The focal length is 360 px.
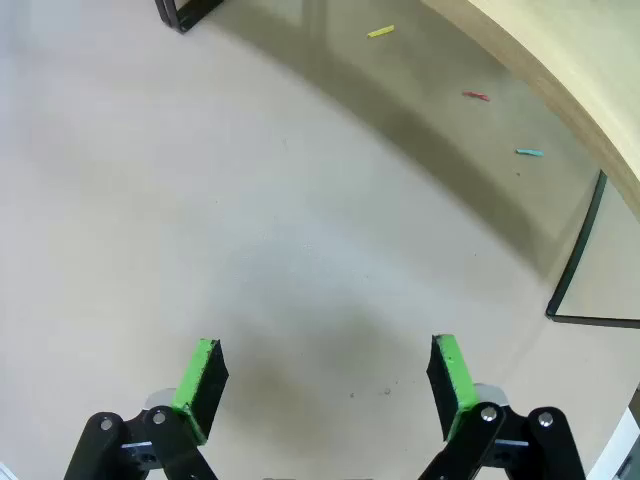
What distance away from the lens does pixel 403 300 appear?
0.25 m

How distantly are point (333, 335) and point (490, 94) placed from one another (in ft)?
0.80

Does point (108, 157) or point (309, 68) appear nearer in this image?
point (108, 157)

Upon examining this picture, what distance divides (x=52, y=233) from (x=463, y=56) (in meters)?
0.38

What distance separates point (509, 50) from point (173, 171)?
0.725 feet

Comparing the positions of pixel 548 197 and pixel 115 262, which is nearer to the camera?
pixel 115 262

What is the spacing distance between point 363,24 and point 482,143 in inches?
5.64

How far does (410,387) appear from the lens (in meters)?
0.25

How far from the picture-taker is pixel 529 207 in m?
0.27

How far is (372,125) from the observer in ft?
0.86

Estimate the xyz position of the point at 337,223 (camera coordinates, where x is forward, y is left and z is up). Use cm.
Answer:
(25.2, -1.2, 1.6)

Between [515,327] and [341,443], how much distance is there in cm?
16.6

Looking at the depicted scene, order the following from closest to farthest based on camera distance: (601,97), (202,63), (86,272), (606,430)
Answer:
1. (601,97)
2. (86,272)
3. (202,63)
4. (606,430)

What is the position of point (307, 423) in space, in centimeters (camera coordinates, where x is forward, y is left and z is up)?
(23.9, 0.9, -12.6)

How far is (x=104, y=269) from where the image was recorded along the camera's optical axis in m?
0.23

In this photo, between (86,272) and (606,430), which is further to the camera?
(606,430)

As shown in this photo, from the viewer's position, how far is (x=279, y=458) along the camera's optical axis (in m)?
0.23

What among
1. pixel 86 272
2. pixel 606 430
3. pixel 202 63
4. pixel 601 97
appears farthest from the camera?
pixel 606 430

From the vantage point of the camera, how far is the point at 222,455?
229 mm

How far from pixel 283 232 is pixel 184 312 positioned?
0.09 meters

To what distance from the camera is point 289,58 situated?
0.850 feet

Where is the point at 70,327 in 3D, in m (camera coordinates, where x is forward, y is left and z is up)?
(0.222, 0.187, -0.061)

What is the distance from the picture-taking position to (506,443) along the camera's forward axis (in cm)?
7.9
